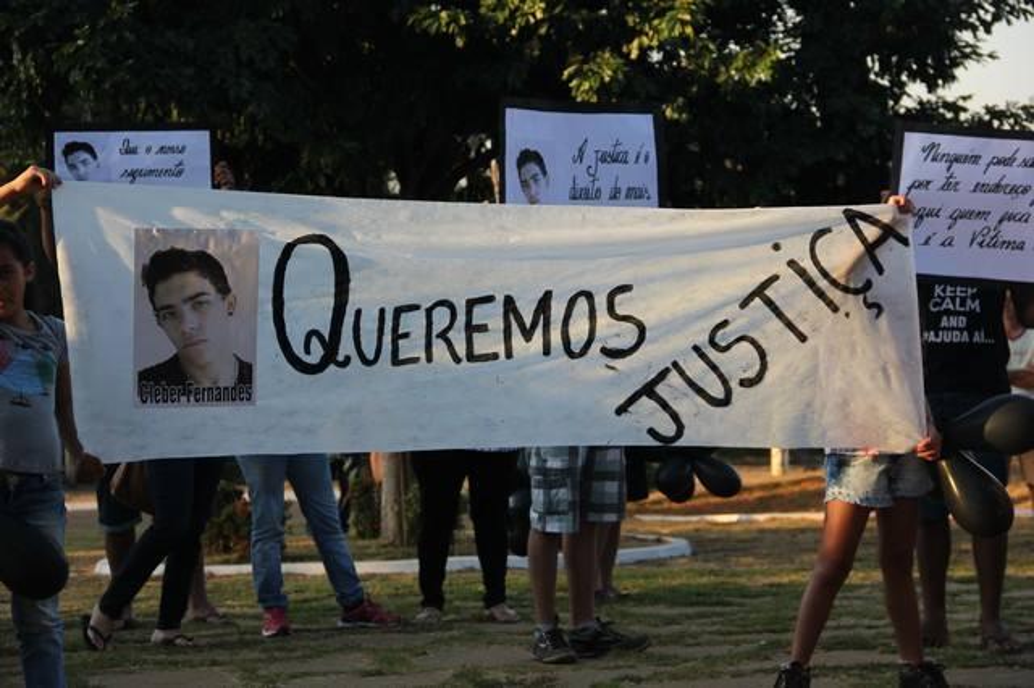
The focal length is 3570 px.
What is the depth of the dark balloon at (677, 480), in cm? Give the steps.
Edges: (675, 457), (675, 502)
Real size ≈ 21.8 cm
Apparent size = 502 − 457 = 45 px
Depth = focal length × real size ÷ apparent size = 3570 × 21.8 ÷ 45 = 1729.5 cm
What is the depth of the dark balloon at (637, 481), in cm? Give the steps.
Edges: (635, 456), (638, 501)
Real size ≈ 24.4 cm
Apparent size = √((638 − 635)² + (501 − 456)²) = 45 px
Depth = focal length × real size ÷ apparent size = 3570 × 24.4 ÷ 45 = 1935.7 cm
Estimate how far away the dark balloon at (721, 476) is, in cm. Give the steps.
Edges: (698, 456), (734, 495)
Real size ≈ 24.9 cm
Apparent size = √((734 − 698)² + (495 − 456)²) = 53 px
Depth = focal length × real size ÷ apparent size = 3570 × 24.9 ÷ 53 = 1677.2 cm
